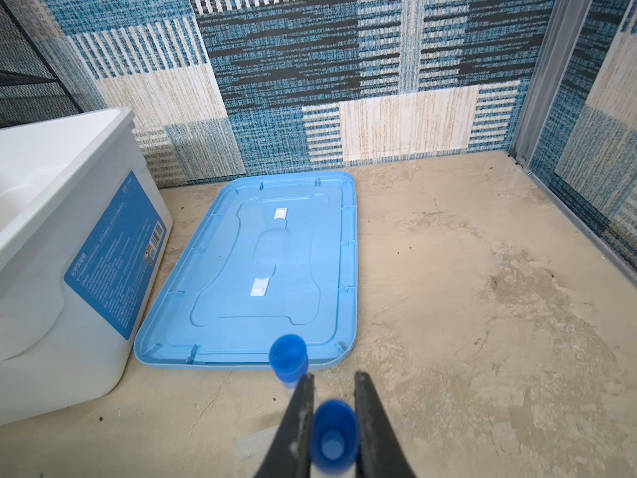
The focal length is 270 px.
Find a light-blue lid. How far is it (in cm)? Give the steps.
Pixel: (244, 271)
Edges: (172, 271), (357, 270)
Span in pixels = sqrt((357 - 172)**2 + (271 - 270)**2) = 185 px
True span ~ 25.1 cm
Depth = focal length * true span / span in pixels = 270 * 25.1 / 185 = 36.6 cm
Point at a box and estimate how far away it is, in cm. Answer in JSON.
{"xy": [13, 326], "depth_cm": 19.0}
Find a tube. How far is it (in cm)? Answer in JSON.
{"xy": [333, 437], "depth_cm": 7.8}
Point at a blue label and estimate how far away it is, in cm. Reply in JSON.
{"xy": [118, 259], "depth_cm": 30.6}
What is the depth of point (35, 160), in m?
0.385
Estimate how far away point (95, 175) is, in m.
0.286
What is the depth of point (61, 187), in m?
0.230
